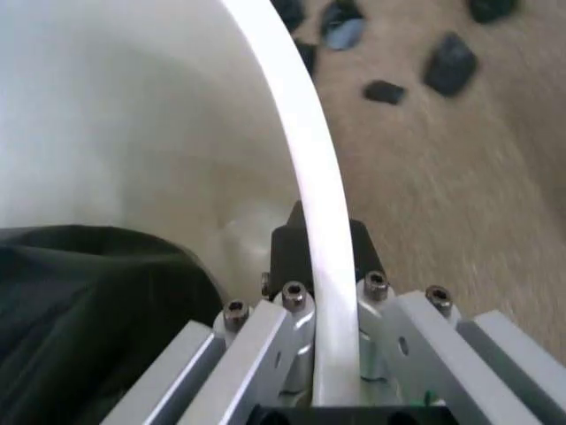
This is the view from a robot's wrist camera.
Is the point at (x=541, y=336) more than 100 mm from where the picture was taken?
yes

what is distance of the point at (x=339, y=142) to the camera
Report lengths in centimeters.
37.7 cm

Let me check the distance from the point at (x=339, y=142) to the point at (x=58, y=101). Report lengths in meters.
0.295 m

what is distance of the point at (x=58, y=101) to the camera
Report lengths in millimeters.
178 mm

